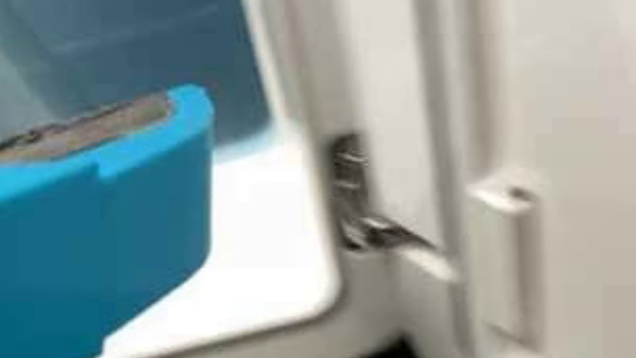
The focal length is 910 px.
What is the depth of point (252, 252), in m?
0.27
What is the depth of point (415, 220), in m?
0.21
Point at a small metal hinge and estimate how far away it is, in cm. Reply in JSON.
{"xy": [367, 233], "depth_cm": 23.8}
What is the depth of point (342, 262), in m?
0.25
